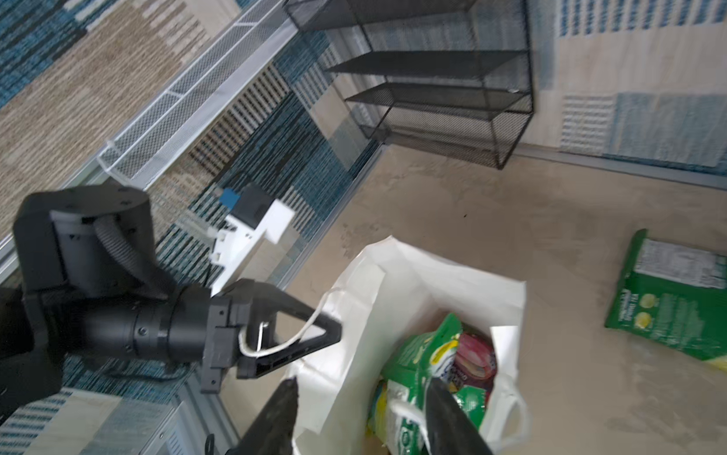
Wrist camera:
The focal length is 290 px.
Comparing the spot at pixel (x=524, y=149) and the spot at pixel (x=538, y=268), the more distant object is the spot at pixel (x=524, y=149).
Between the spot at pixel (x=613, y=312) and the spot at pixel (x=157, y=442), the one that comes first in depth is the spot at pixel (x=613, y=312).
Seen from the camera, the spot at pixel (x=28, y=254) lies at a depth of 17.5 centimeters.
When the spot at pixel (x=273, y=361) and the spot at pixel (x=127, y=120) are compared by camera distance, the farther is the spot at pixel (x=127, y=120).
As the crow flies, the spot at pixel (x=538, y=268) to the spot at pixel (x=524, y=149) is 24.7 centimeters.
